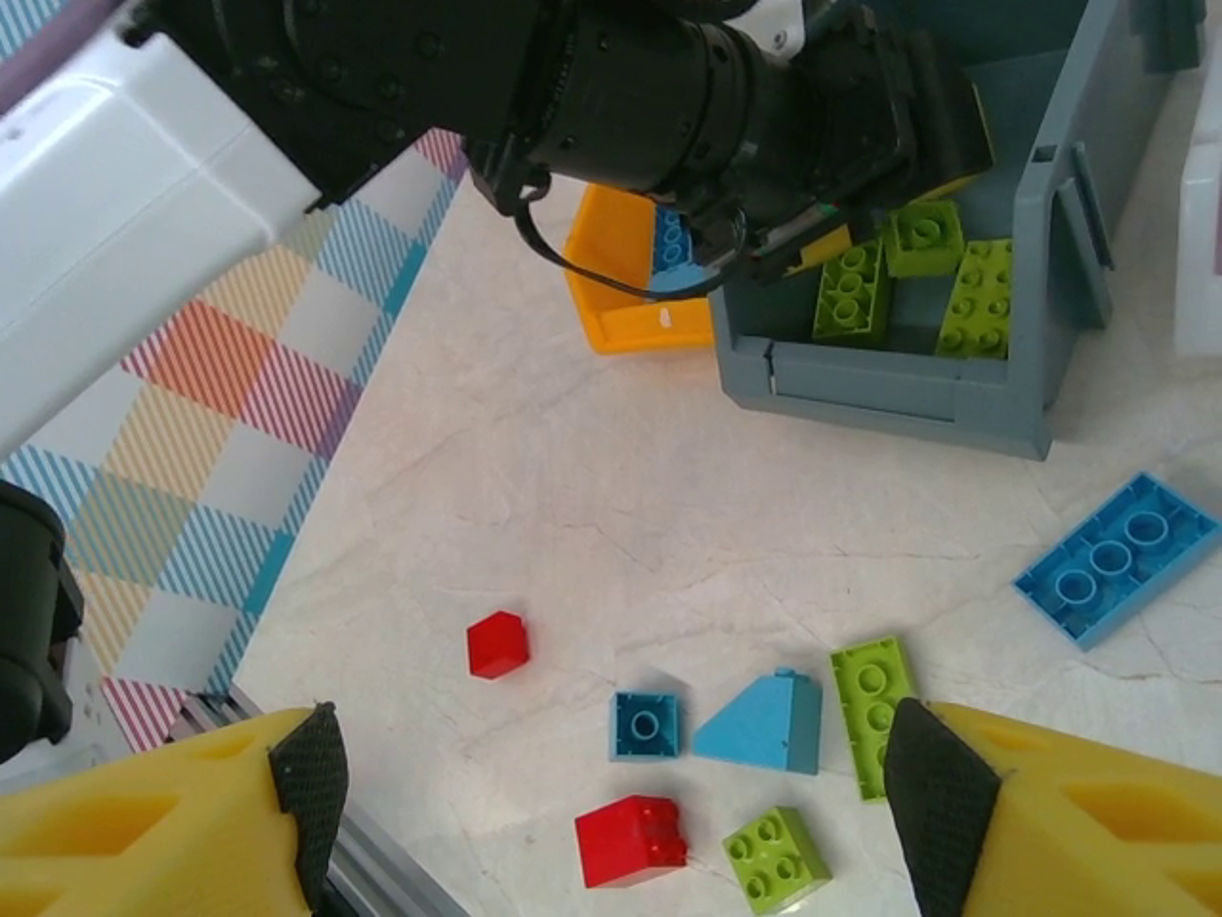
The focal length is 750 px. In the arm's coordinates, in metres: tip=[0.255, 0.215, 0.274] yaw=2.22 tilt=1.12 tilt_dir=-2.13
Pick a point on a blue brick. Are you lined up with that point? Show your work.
Blue brick: pixel (1148, 535)
Where the gripper would land if lowered vertically: (1039, 849)
Offset right in the picture: about 0.068 m
Offset up in the picture: about 0.100 m
Picture right, in the arm's axes = (cos(yaw), sin(yaw)) = (cos(2.22), sin(2.22)) = (-0.605, 0.797)
Picture up, in the arm's axes = (-sin(yaw), cos(yaw)) = (-0.797, -0.605)
Move = offset right * picture right + offset up * picture up = 0.068 * (-0.605, 0.797) + 0.100 * (-0.797, -0.605) = (-0.121, -0.006) m
Target = tip + move = (0.255, 0.215) + (-0.121, -0.006) = (0.134, 0.209) m
Length of the move = sqrt((-0.121)^2 + (-0.006)^2) = 0.121 m
Lined up (within 0.02 m)? 0.121 >= 0.02, so no
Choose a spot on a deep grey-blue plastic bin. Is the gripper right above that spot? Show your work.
Deep grey-blue plastic bin: pixel (1072, 75)
Where the gripper would land if lowered vertically: (1039, 849)
Offset right in the picture: about 0.097 m
Offset up in the picture: about 0.229 m
Picture right, in the arm's axes = (cos(yaw), sin(yaw)) = (cos(2.22), sin(2.22)) = (-0.605, 0.797)
Picture up, in the arm's axes = (-sin(yaw), cos(yaw)) = (-0.797, -0.605)
Move = offset right * picture right + offset up * picture up = 0.097 * (-0.605, 0.797) + 0.229 * (-0.797, -0.605) = (-0.241, -0.061) m
Target = tip + move = (0.255, 0.215) + (-0.241, -0.061) = (0.014, 0.154) m
Length of the move = sqrt((-0.241)^2 + (-0.061)^2) = 0.249 m
Lined up (within 0.02 m)? 0.249 >= 0.02, so no
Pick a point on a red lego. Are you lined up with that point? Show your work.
Red lego: pixel (631, 841)
Where the gripper would land if lowered vertically: (1039, 849)
Offset right in the picture: about -0.163 m
Offset up in the picture: about 0.009 m
Picture right, in the arm's axes = (cos(yaw), sin(yaw)) = (cos(2.22), sin(2.22)) = (-0.605, 0.797)
Picture up, in the arm's axes = (-sin(yaw), cos(yaw)) = (-0.797, -0.605)
Move = offset right * picture right + offset up * picture up = -0.163 * (-0.605, 0.797) + 0.009 * (-0.797, -0.605) = (0.091, -0.135) m
Target = tip + move = (0.255, 0.215) + (0.091, -0.135) = (0.346, 0.080) m
Length of the move = sqrt(0.091^2 + (-0.135)^2) = 0.163 m
Lined up (within 0.02 m)? 0.163 >= 0.02, so no
